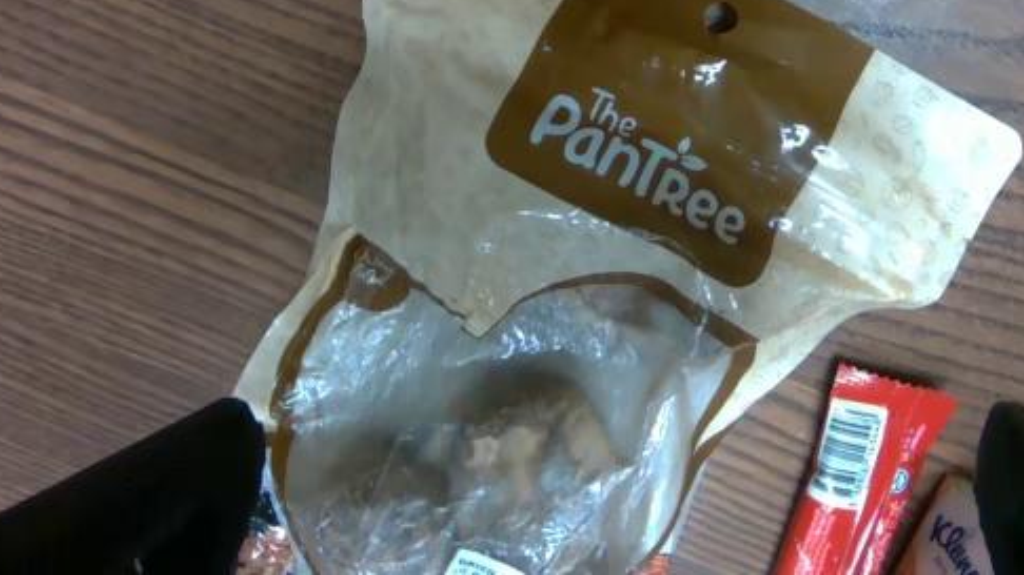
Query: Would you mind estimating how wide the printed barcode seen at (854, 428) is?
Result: 1.5 centimeters
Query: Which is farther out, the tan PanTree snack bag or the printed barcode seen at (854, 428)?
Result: the printed barcode
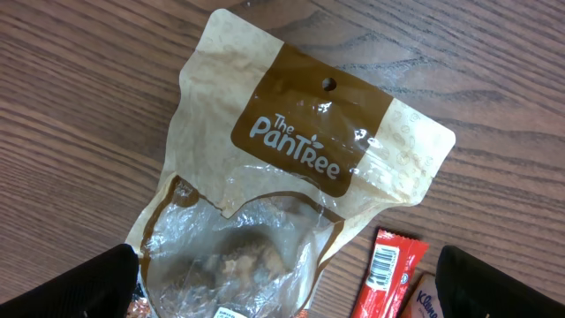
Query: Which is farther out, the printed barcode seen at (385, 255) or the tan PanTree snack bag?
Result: the printed barcode
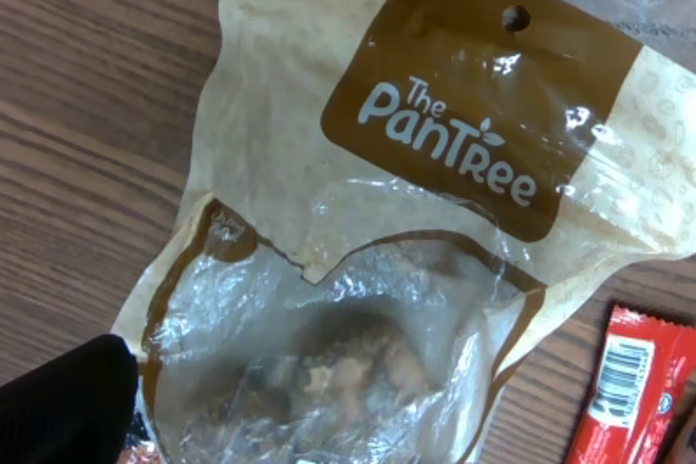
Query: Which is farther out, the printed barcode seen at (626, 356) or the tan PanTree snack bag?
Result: the printed barcode
